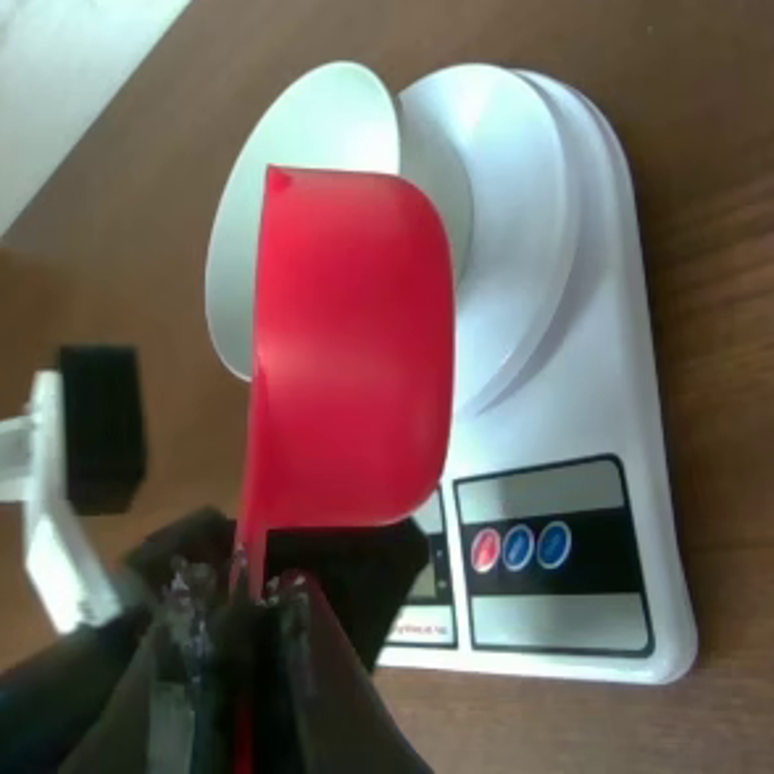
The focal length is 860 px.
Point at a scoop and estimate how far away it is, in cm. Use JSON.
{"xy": [354, 322], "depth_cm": 11.0}
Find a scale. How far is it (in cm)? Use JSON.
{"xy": [546, 598], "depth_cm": 26.0}
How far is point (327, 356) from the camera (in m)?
0.110
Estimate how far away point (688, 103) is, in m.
0.281
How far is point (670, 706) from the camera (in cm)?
23.8
